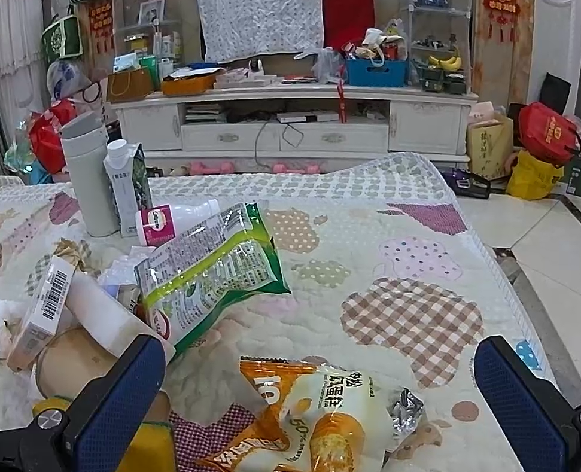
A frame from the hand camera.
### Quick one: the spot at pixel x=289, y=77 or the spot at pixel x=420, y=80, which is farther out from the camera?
The spot at pixel x=289, y=77.

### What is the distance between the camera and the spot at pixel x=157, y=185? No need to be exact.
Approx. 2 ft.

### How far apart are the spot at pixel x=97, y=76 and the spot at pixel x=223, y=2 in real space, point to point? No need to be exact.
Approx. 3 ft.

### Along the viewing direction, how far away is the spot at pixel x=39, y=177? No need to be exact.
Approx. 6 ft.

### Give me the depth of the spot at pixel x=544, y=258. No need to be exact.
Approx. 4 ft.

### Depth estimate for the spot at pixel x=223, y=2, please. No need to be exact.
Approx. 6 ft.

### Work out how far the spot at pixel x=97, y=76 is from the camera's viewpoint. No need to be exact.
Approx. 7 ft.

